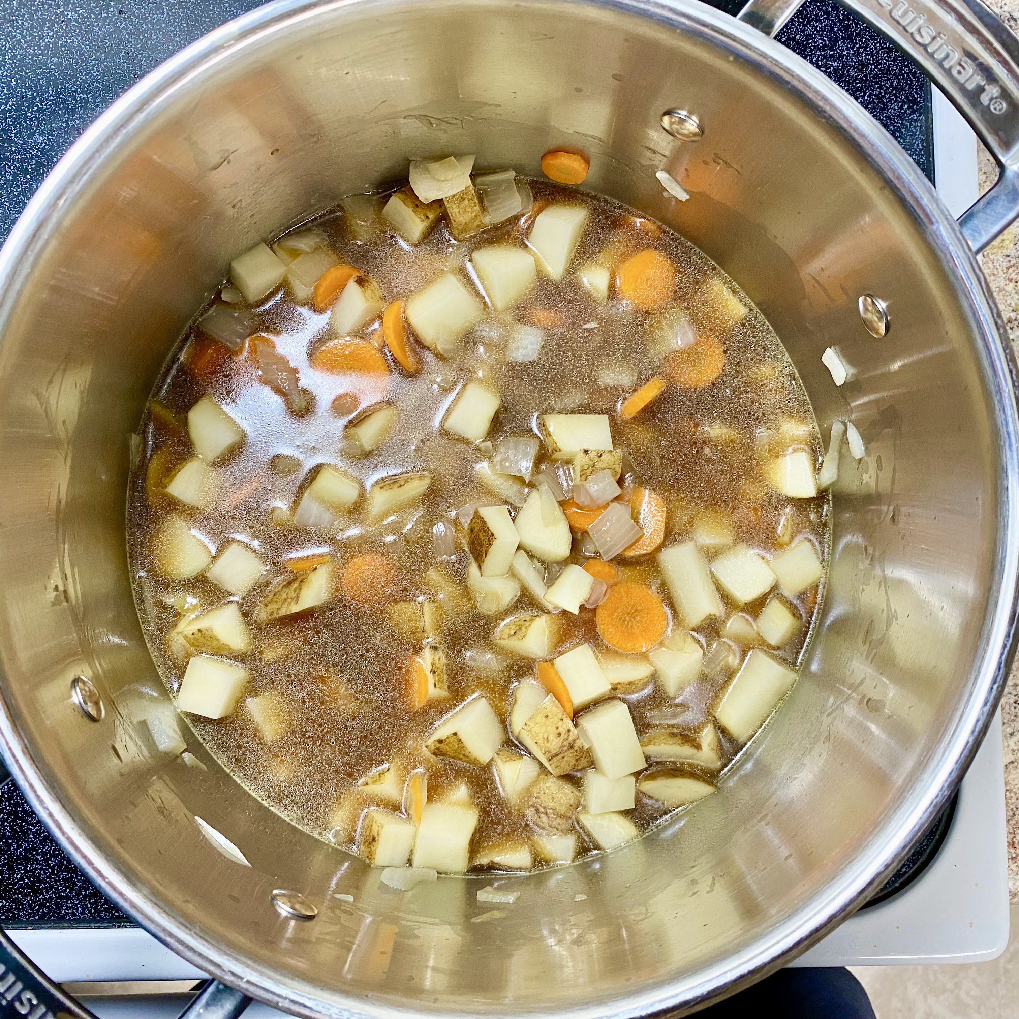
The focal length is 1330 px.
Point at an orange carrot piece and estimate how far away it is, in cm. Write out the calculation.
Pixel: (398, 336)
Opposite edges: (388, 304), (412, 373)
Size in pixels = √((412 - 388)² + (373 - 304)²) = 73 px
True size ≈ 2.5 cm
Depth = focal length · true size / size in pixels = 1330 · 2.5 / 73 = 45.5 cm
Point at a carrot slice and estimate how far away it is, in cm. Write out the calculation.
Pixel: (631, 618)
Opposite edges: (620, 581), (641, 652)
Size in pixels = √((641 - 620)² + (652 - 581)²) = 74 px
True size ≈ 2.6 cm
Depth = focal length · true size / size in pixels = 1330 · 2.6 / 74 = 46.7 cm
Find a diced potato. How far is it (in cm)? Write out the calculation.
Pixel: (753, 695)
Opposite edges: (728, 732), (775, 661)
Size in pixels = √((775 - 728)² + (732 - 661)²) = 85 px
True size ≈ 3.0 cm
Depth = focal length · true size / size in pixels = 1330 · 3.0 / 85 = 46.9 cm
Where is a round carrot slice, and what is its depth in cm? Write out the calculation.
Pixel: (647, 521)
Opposite edges: (645, 554), (649, 488)
Size in pixels = √((649 - 645)² + (554 - 488)²) = 66 px
True size ≈ 2.3 cm
Depth = focal length · true size / size in pixels = 1330 · 2.3 / 66 = 46.3 cm
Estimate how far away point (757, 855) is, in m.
0.43
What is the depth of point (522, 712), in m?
0.45
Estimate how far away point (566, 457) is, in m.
0.46
